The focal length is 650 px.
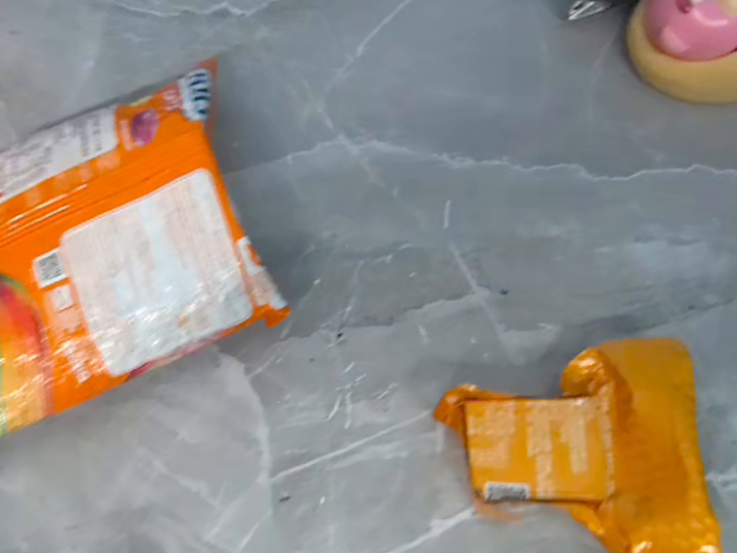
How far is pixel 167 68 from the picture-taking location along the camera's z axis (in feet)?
1.035

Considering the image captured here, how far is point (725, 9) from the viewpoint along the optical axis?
0.268m

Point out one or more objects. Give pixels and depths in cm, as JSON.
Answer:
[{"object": "yellow packet", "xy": [590, 453], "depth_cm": 23.3}]

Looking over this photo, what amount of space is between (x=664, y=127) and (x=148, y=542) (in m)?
0.251

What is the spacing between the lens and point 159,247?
0.772ft

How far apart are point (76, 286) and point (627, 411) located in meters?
0.195

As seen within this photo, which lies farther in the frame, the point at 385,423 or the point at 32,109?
the point at 32,109

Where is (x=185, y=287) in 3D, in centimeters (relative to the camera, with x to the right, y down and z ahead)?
(-6.9, 0.4, 23.5)

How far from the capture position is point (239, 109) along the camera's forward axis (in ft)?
1.001

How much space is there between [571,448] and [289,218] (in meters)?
0.137

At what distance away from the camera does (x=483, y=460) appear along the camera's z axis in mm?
232

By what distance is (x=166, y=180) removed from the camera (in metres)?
0.240

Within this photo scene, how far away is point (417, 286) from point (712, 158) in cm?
11.4

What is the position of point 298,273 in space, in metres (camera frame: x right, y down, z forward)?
(-0.032, -0.001, 0.277)

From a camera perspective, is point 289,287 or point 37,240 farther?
point 289,287

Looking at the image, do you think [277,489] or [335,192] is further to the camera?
[335,192]

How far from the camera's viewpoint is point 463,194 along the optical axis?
0.286 meters

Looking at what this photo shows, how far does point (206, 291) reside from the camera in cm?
23.6
